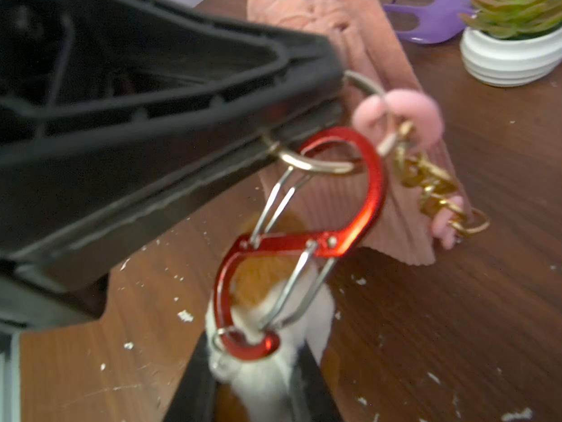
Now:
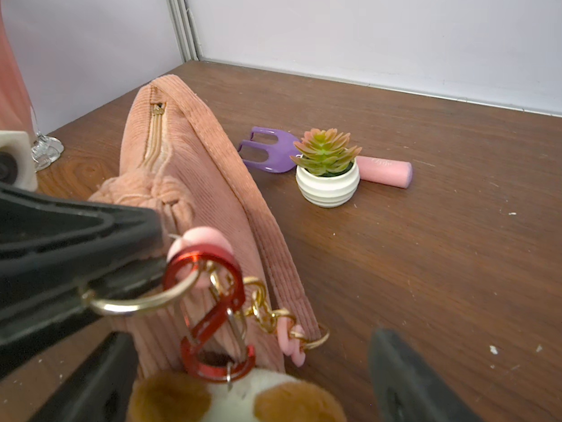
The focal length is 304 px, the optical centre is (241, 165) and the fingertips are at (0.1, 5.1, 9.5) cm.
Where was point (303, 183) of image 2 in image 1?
[472, 52]
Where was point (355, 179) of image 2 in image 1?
out of view
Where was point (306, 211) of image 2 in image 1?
[469, 93]
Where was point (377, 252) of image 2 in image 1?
out of view
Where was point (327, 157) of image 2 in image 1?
[523, 9]
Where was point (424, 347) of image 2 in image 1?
out of view
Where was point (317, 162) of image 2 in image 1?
[504, 19]
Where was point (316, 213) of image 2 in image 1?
[485, 95]
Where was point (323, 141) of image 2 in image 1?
out of view
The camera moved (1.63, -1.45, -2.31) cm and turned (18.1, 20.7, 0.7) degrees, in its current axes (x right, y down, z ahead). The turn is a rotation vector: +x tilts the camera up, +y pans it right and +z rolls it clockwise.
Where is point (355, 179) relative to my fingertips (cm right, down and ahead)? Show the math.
Match in image 1: out of view, so can't triangulate
Estimated depth ≈ 30.6 cm
Right of the camera = (x - centre x) * depth / focal length = (355 - 241) * 30.6 / 304 = 11.5 cm
Down from the camera = (y - centre y) * depth / focal length = (179 - 165) * 30.6 / 304 = 1.4 cm
Offset = (right, down, depth) - fingertips = (11.5, 1.4, 30.6) - (0.1, 5.1, 9.5) = (11.4, -3.7, 21.1) cm
Between the fingers? no
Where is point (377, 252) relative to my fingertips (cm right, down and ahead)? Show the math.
Match in image 1: out of view, so can't triangulate
Estimated depth ≈ 27.6 cm
Right of the camera ≈ 12.2 cm
Down from the camera ≈ 7.4 cm
Offset = (right, down, depth) - fingertips = (12.2, 7.4, 27.6) - (0.1, 5.1, 9.5) = (12.1, 2.3, 18.1) cm
Between the fingers? no
